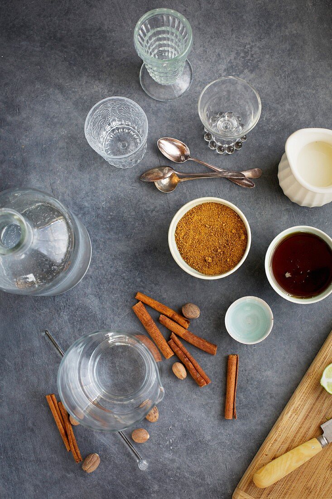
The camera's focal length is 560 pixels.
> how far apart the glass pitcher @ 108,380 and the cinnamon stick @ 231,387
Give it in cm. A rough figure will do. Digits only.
15
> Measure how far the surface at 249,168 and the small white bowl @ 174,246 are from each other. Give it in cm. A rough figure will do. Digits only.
14
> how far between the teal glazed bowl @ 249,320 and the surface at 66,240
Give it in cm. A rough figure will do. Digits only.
25
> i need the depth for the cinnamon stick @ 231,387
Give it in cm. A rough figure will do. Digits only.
70
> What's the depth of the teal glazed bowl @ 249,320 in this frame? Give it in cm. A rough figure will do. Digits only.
70
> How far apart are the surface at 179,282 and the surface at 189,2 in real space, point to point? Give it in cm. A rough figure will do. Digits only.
36
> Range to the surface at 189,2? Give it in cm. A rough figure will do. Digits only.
72
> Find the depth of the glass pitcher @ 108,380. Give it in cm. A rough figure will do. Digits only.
68
